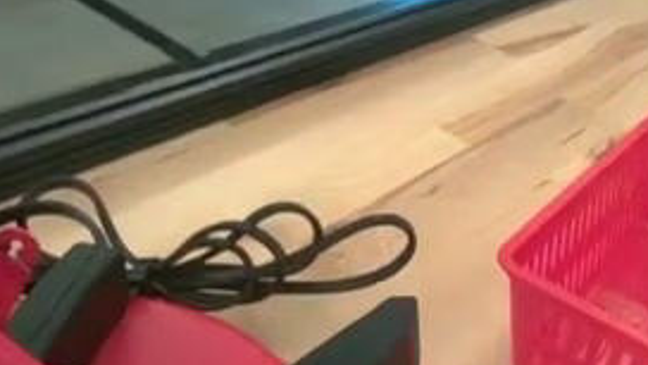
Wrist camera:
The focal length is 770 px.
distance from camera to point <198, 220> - 34.2 cm
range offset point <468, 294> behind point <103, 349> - 6.6 cm
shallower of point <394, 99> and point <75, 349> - Point <75, 349>
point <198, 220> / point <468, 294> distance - 11.7 cm
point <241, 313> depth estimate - 29.7 cm
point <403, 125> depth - 42.0 cm
